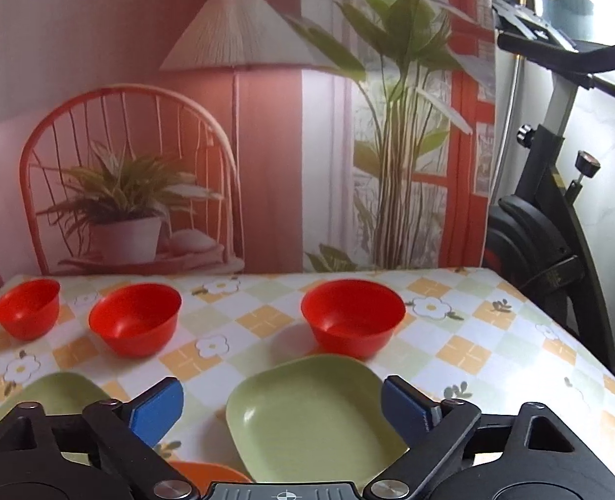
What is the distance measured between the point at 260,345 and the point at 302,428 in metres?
0.13

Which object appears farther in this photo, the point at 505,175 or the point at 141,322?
the point at 505,175

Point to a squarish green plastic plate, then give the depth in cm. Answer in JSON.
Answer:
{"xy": [314, 412], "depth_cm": 31.7}

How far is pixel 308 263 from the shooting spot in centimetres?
70.9

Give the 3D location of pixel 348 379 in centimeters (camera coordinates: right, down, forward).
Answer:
(4.0, 12.3, 33.8)

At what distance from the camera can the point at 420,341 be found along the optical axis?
1.370ft

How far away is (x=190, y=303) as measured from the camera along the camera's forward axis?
49.2cm

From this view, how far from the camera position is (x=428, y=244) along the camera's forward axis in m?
0.72

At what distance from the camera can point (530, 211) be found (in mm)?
688

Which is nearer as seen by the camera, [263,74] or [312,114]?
[263,74]

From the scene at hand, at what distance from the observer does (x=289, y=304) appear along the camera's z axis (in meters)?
0.49

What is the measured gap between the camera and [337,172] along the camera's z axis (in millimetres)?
646

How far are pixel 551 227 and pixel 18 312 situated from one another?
3.151 ft

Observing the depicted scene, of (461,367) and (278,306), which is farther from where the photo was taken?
(278,306)

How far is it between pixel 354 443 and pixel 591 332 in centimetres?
56.7

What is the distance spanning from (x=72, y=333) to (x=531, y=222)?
85.4cm

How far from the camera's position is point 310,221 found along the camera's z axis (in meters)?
0.68

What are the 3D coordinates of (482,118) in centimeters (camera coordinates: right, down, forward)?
(34.2, -26.4, 63.2)
